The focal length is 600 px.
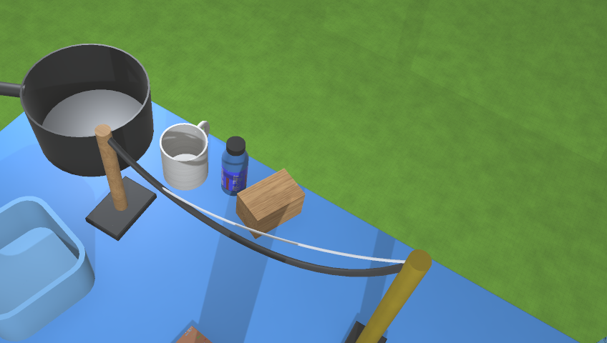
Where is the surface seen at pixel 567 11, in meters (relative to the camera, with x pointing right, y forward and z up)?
(1.098, 2.488, 0.667)

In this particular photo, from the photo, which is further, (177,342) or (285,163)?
(285,163)

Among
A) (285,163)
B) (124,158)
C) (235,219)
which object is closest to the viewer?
(124,158)

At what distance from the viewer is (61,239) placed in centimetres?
91.9

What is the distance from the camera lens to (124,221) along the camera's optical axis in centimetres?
95.3

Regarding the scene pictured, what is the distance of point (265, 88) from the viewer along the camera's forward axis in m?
2.044

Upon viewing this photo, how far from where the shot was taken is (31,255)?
91.5 cm

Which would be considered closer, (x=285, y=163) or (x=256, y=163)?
(x=256, y=163)

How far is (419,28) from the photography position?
2.313 m

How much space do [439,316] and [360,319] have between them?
12.7 cm

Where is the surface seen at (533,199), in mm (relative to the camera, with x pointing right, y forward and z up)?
(738, 1922, -91)

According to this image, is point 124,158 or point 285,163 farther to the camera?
point 285,163

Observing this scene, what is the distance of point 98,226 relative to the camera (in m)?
0.946

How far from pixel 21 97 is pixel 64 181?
0.152 m

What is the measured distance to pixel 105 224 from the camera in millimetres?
946

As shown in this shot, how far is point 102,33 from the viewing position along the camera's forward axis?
209.0 cm

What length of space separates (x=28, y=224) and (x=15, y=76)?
3.938ft

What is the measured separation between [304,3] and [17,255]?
5.435 ft

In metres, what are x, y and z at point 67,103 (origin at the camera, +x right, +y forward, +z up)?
(-0.425, 1.081, 0.122)

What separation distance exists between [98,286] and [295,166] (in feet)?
3.390

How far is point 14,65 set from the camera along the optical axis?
1964 mm

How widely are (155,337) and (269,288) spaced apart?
18.4 centimetres

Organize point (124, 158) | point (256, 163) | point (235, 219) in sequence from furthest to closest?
point (256, 163)
point (235, 219)
point (124, 158)
